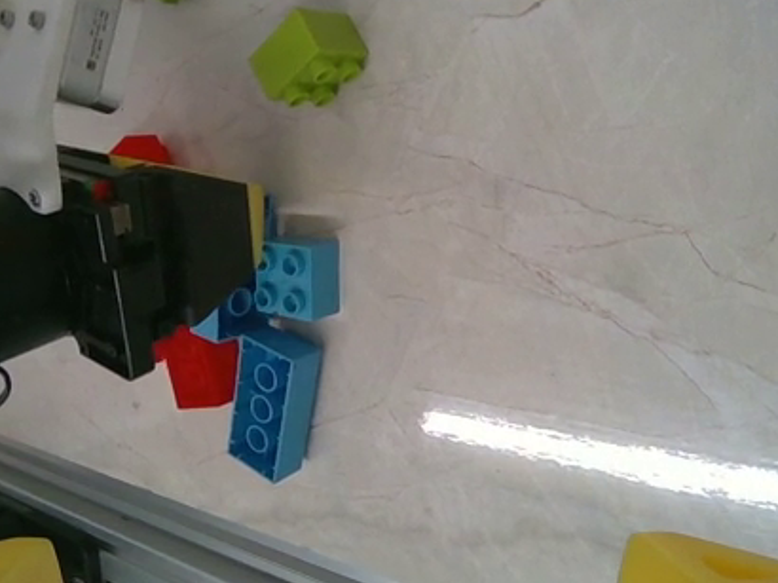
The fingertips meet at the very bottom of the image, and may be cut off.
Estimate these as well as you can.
Whether the aluminium rail at x=353, y=566 is to the gripper's right. (yes/no) Yes.
How far must I push the gripper forward so the fingertips line up with the aluminium rail at x=353, y=566 in inches? No need to be exact. Reply in plain English. The gripper's remaining advance to be level with the aluminium rail at x=353, y=566 is 7 inches.
